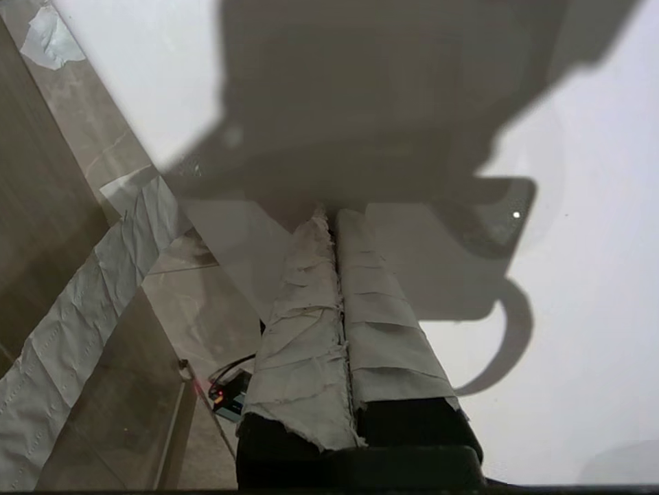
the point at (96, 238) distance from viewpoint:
65 centimeters.
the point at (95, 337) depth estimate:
43 centimeters.
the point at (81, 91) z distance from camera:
56 centimeters.
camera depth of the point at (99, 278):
44 centimeters.
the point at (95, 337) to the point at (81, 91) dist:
34 centimeters.
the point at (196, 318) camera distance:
80 centimeters.
